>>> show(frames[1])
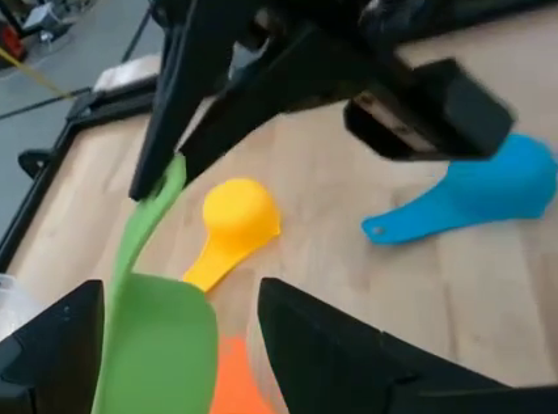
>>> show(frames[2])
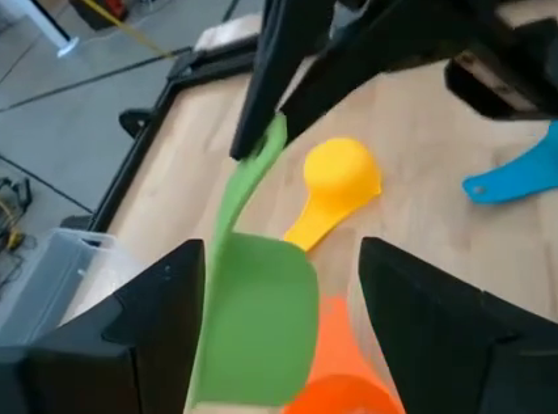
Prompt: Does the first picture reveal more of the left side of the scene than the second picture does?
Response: No

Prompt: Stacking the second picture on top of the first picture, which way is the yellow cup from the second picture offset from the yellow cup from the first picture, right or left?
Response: Right

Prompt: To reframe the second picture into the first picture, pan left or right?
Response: Right

